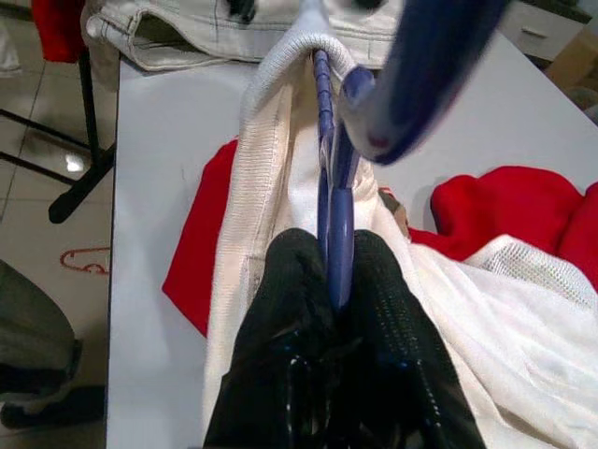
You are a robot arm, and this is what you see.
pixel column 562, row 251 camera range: 13.1 in
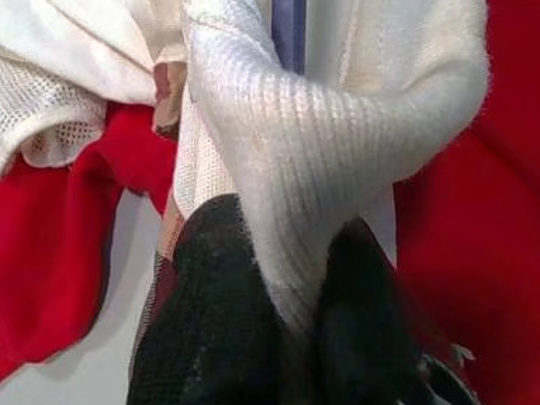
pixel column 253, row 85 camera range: 2.4 in
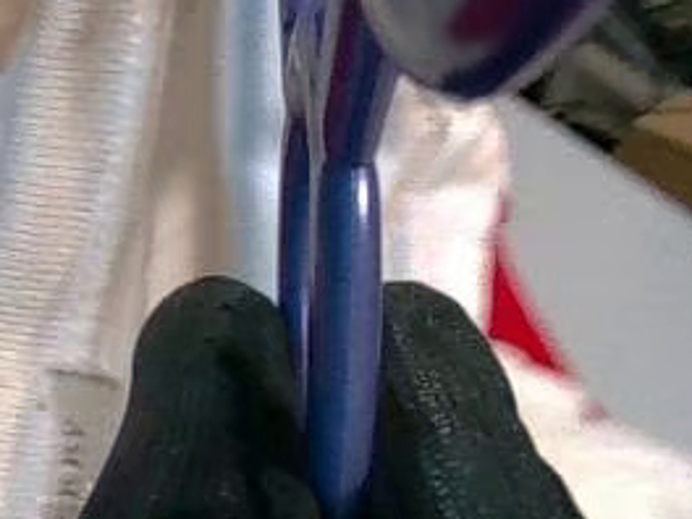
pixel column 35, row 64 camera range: 5.3 in
